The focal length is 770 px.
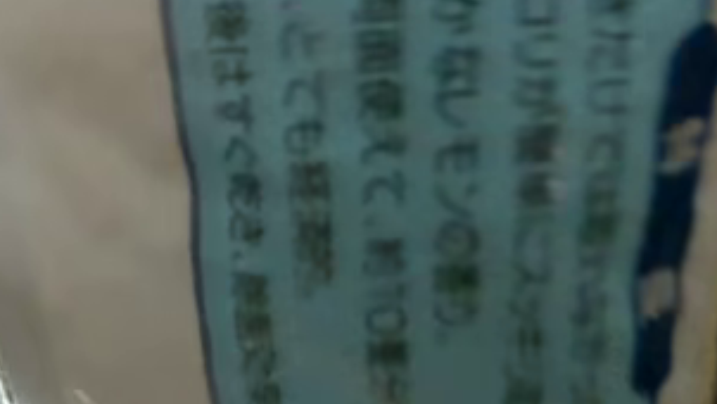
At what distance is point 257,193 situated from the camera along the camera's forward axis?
5.2 centimetres

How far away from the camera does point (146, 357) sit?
0.204 feet

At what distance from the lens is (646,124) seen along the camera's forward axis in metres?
0.050

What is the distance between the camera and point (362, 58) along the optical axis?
4.7cm

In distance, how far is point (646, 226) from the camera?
2.13 inches

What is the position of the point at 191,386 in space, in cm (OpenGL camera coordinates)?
(-1.3, -1.5, -6.2)

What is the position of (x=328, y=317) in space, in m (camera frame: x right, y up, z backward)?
(-0.002, -0.008, -0.056)

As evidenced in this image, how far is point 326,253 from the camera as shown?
53 mm

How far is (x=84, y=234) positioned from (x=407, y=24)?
0.099ft

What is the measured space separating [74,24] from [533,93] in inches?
1.20

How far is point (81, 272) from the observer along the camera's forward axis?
0.061m

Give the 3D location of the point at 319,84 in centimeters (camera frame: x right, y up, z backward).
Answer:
(-0.3, 0.7, -4.8)

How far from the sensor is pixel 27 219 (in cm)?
6.1

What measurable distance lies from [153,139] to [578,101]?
2.8 cm

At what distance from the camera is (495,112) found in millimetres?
49

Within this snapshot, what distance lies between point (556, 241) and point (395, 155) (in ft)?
0.041
